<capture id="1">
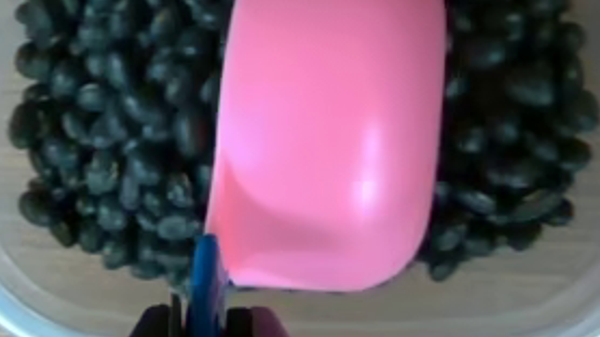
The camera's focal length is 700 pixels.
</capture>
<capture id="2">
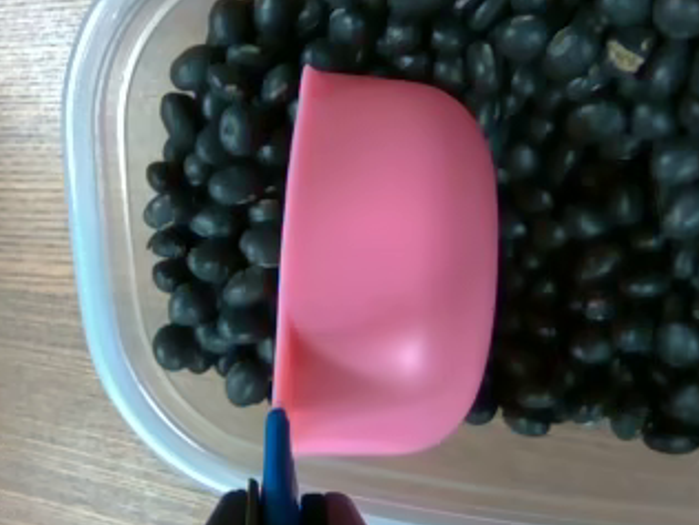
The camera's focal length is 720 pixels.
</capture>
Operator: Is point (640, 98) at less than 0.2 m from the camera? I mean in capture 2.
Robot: Yes
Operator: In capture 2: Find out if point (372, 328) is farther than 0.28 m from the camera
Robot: No
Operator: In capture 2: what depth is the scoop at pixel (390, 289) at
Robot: 0.123 m
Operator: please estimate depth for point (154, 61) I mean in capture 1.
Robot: 0.159 m
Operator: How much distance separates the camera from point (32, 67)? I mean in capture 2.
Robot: 0.225 m
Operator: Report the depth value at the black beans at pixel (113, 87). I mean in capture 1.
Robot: 0.163 m
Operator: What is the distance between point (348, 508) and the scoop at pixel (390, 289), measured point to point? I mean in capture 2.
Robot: 0.045 m
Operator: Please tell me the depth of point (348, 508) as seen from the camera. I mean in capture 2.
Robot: 0.086 m
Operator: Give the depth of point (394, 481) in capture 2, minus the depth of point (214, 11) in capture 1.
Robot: 0.063 m
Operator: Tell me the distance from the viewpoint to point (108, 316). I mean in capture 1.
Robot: 0.166 m
